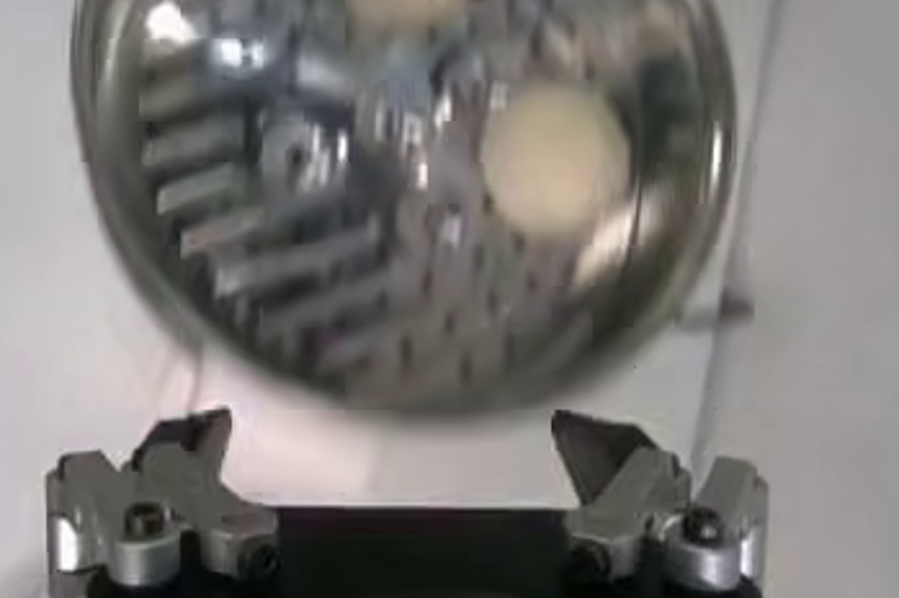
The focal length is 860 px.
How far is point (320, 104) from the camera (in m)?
0.422
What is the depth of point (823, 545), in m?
0.586
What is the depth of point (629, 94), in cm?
45.5
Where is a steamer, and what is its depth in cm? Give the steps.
Pixel: (168, 173)
Edge pixels: (76, 109), (729, 62)
Size in the image = sqrt((729 - 76)**2 + (109 - 62)**2) = 655 px
True size ~ 28.6 cm
Distance from the camera = focal length * true size / size in the image = 860 * 28.6 / 655 = 37.6 cm
